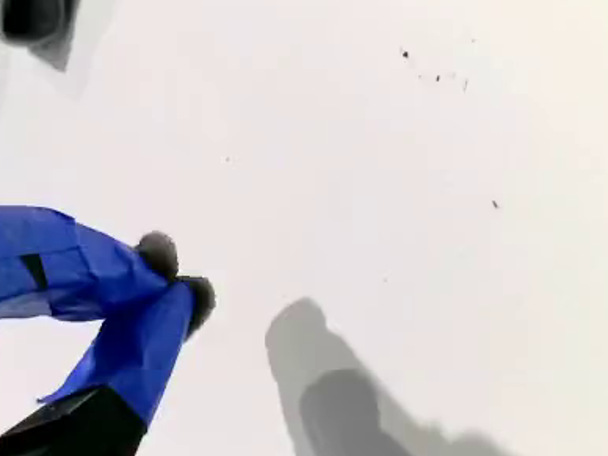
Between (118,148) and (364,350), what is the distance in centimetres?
13.1

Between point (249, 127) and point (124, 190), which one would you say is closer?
point (249, 127)

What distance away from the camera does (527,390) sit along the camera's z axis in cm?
10.2

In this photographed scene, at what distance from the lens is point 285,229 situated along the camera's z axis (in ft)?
0.491

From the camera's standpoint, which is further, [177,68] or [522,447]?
[177,68]

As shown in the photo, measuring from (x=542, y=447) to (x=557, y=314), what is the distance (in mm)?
18

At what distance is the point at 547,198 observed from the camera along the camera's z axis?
0.103m

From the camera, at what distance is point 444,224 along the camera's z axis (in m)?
0.117

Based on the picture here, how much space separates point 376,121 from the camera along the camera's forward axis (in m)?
0.132

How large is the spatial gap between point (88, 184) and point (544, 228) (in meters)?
0.179

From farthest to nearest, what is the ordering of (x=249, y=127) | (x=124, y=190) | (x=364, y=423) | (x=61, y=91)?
(x=61, y=91) > (x=124, y=190) > (x=249, y=127) > (x=364, y=423)

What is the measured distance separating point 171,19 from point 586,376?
0.158m

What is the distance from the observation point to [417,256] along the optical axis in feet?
0.394

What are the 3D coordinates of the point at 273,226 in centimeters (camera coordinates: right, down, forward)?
(-0.7, 0.0, 15.3)

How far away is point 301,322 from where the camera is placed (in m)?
0.142

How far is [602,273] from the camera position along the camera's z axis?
9.6 cm

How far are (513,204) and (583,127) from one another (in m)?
0.014

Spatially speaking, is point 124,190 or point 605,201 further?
point 124,190

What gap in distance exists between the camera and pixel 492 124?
11.2 cm

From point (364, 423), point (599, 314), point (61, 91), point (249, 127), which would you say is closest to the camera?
point (599, 314)

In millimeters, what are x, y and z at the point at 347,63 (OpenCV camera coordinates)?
(8, -32, 141)

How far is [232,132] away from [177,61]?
0.139 feet

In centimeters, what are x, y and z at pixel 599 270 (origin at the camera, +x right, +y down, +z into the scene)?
(3.8, 0.5, 9.6)
